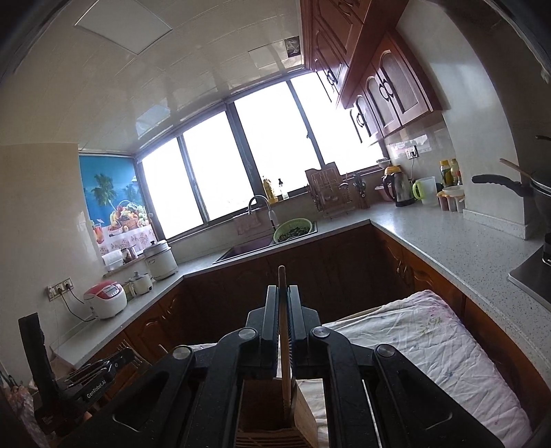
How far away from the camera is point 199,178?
2.08 meters

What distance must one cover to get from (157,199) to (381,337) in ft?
8.34

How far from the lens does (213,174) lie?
205.7 centimetres

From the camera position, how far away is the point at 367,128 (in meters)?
1.32

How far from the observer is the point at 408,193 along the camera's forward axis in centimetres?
116.4

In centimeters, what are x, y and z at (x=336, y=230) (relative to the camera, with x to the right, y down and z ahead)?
(34.1, -4.0, 126.0)

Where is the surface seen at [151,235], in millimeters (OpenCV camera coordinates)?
(-1471, -9, 2102)

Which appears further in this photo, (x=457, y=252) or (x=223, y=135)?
(x=223, y=135)

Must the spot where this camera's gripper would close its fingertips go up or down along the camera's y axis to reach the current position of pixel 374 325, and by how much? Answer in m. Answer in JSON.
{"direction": "down", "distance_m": 0.173}

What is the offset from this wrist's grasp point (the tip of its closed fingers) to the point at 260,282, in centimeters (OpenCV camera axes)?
(-13.5, 26.9, 127.4)

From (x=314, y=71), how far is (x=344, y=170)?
1.02 metres

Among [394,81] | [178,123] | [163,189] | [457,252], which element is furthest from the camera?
[163,189]

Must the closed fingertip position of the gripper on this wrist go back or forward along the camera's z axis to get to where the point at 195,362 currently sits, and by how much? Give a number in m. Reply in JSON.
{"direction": "back", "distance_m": 0.068}

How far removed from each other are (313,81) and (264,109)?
59.6 centimetres

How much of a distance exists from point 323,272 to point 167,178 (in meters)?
1.97

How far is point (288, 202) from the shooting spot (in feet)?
5.89

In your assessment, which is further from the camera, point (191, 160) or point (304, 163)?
point (191, 160)

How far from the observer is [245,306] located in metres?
1.47

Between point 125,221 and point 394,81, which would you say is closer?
point 394,81

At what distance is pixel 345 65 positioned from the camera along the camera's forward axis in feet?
2.82

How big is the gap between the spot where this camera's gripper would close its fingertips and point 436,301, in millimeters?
493

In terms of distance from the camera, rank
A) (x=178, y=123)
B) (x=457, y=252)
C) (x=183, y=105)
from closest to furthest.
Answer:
(x=457, y=252) < (x=183, y=105) < (x=178, y=123)

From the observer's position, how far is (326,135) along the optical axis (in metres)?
1.81

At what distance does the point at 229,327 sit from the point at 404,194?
1584mm

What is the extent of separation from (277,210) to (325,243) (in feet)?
2.17

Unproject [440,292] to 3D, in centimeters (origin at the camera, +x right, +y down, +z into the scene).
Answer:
(49.2, 17.0, 49.9)

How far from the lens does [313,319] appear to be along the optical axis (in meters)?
0.09
